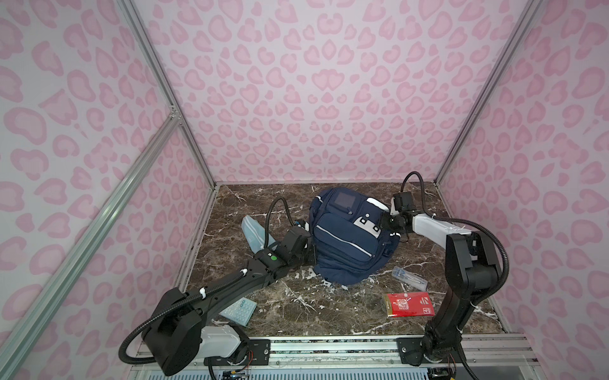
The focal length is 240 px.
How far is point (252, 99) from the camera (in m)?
0.939
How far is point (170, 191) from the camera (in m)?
0.944
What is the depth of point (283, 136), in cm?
106.8
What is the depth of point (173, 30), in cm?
76.2
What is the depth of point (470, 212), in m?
1.044
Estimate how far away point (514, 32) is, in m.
0.756
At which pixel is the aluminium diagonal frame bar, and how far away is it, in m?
(173, 118), 0.913 m
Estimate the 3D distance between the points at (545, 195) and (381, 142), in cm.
59.7
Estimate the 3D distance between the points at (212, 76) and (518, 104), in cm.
106.6
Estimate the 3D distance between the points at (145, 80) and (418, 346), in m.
1.251
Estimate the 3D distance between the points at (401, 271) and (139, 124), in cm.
105.0
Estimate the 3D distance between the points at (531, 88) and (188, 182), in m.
1.319
